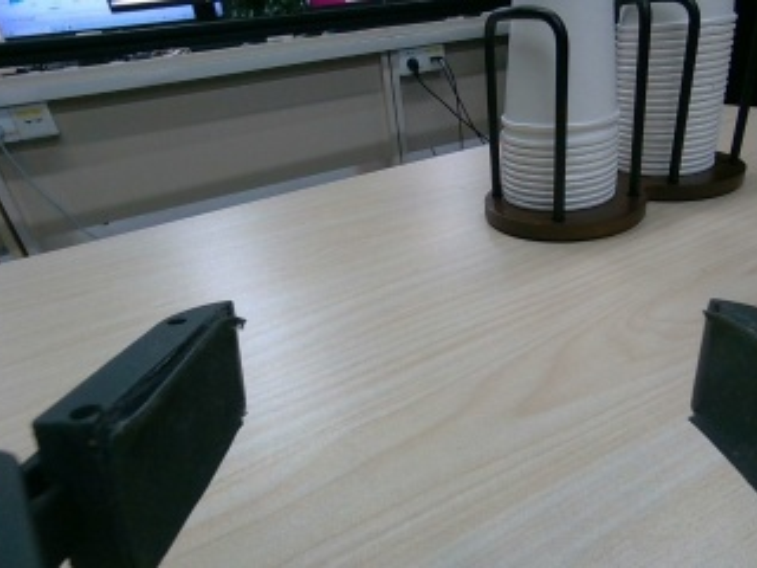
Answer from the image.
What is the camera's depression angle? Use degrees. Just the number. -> 27
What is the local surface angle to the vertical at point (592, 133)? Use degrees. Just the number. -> 6
